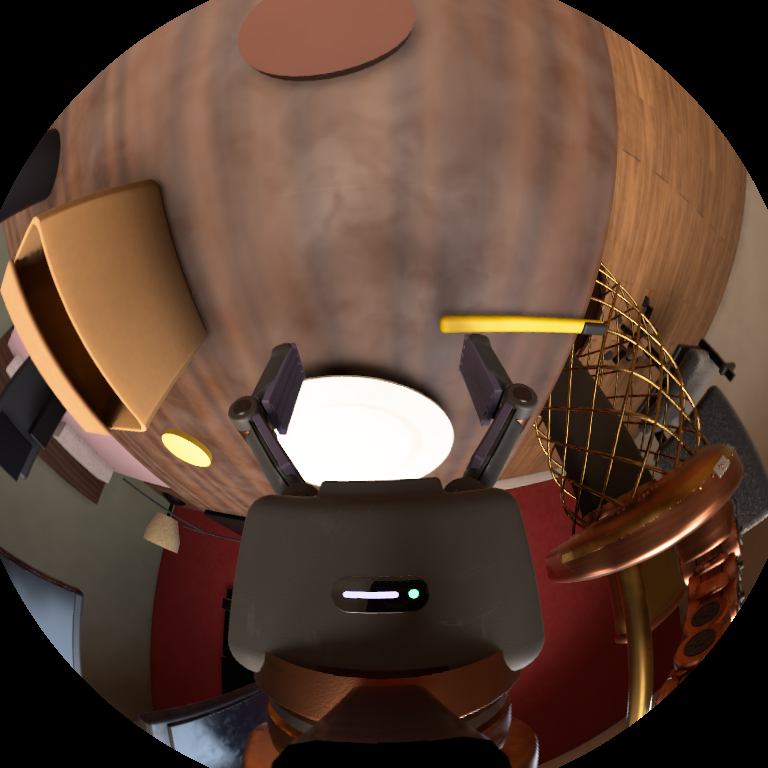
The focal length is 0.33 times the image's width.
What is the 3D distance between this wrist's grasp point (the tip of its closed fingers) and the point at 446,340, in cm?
6.0

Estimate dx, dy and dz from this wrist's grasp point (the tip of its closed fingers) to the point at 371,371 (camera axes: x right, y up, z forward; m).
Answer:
(-0.008, -0.005, 0.054)

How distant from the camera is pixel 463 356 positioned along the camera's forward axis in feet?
0.441

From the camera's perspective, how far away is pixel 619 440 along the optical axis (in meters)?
0.489

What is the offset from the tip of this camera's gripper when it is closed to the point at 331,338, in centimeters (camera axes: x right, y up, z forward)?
(-3.4, 1.7, 3.3)

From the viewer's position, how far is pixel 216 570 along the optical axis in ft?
5.063

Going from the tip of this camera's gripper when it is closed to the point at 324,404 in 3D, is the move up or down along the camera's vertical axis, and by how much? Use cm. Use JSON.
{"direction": "down", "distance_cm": 3.0}

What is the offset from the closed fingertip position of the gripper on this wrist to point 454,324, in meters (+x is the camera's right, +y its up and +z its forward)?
(0.046, 0.023, 0.018)

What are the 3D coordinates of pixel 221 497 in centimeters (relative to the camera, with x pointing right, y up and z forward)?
(-32.4, -22.7, 40.0)

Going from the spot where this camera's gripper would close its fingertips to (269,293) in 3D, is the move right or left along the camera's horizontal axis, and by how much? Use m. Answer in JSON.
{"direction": "left", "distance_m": 0.070}

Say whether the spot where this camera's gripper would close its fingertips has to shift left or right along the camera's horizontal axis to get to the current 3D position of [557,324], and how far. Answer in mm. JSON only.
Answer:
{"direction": "right", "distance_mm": 128}

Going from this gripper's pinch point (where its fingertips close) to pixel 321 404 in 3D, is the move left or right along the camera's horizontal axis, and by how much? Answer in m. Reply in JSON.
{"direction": "left", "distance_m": 0.048}

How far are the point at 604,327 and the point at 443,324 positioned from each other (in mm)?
143

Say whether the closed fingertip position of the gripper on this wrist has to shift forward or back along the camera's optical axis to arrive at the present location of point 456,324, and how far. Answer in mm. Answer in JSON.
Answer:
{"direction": "forward", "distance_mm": 18}

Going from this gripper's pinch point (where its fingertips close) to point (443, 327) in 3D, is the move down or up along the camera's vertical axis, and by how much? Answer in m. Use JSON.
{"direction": "up", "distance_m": 0.022}

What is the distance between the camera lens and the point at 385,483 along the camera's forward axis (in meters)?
0.062

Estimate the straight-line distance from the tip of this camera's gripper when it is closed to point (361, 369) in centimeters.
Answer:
5.5

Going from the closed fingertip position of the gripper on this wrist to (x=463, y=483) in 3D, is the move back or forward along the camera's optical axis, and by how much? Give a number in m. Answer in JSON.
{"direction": "back", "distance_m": 0.068}
